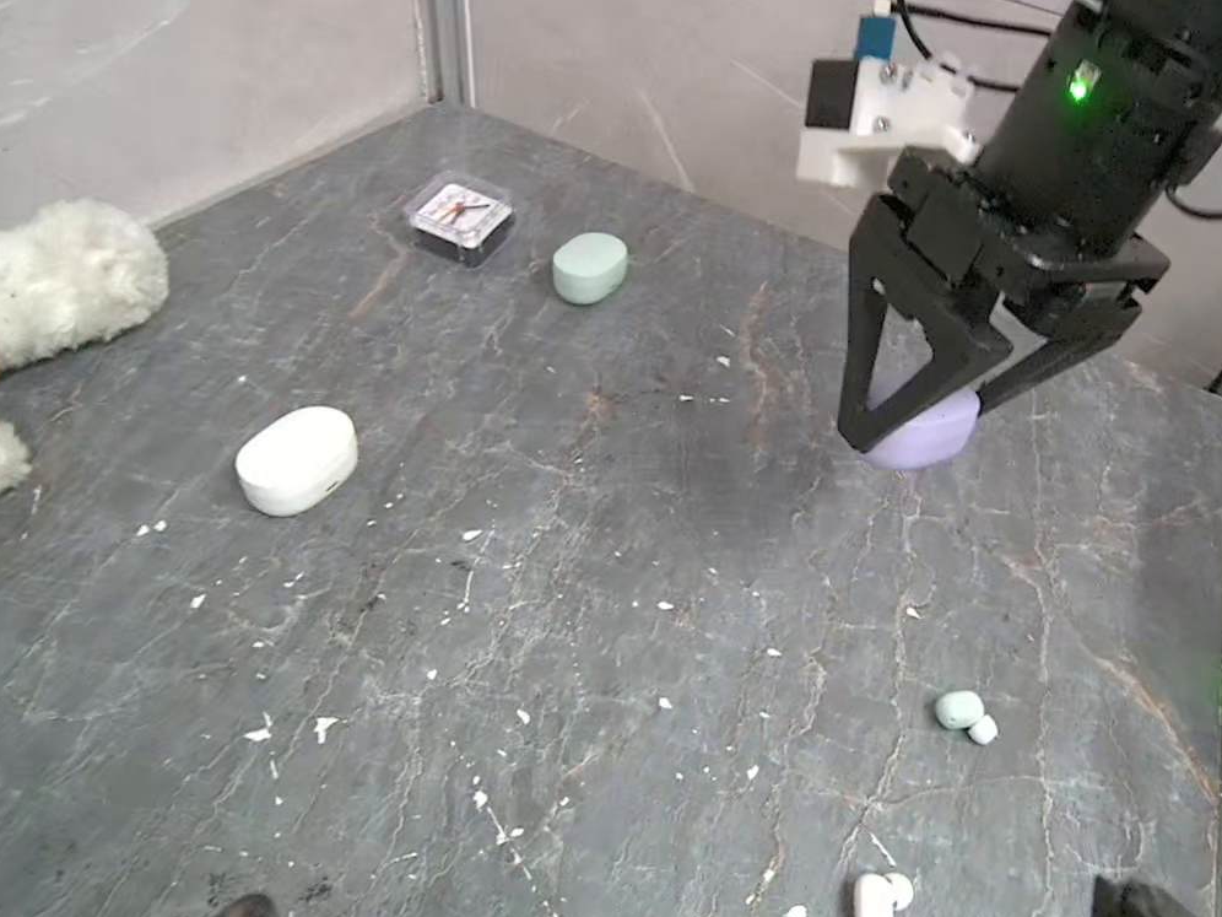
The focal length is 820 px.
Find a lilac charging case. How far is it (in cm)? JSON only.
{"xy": [924, 442], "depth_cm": 32.9}
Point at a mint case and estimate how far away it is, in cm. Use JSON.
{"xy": [587, 270], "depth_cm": 55.8}
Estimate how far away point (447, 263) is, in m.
0.582
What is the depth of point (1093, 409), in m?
0.560
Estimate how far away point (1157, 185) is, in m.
0.260
